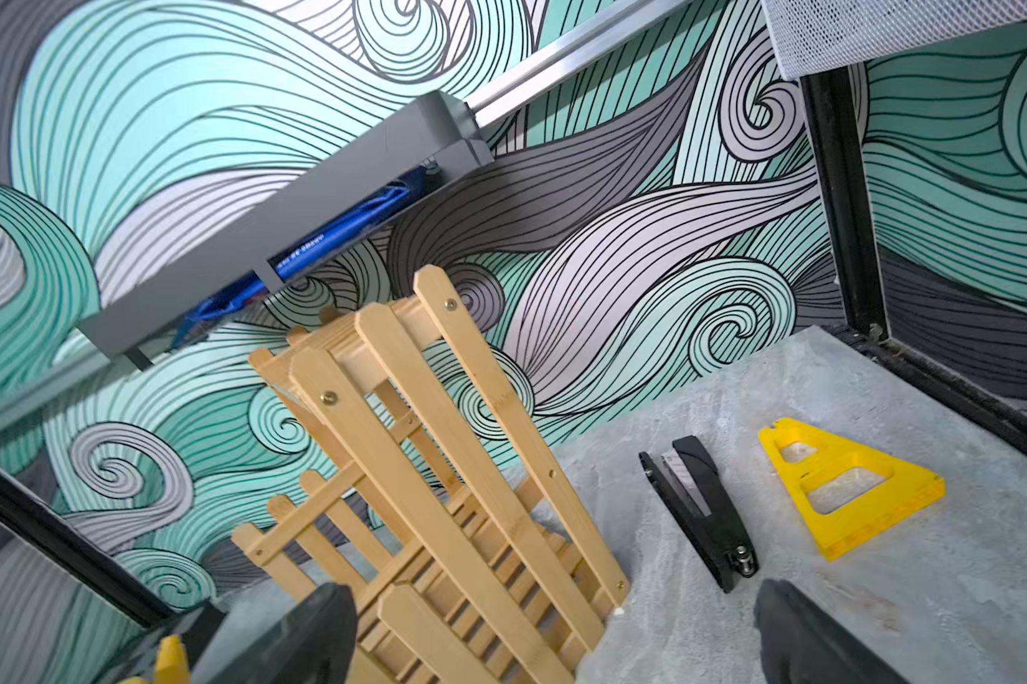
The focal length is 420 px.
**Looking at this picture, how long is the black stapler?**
Maybe 12.6cm.

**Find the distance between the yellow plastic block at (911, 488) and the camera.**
About 29.3cm.

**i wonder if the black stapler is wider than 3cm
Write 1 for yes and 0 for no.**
1

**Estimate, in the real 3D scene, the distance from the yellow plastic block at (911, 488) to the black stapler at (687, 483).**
It's about 15.6cm.

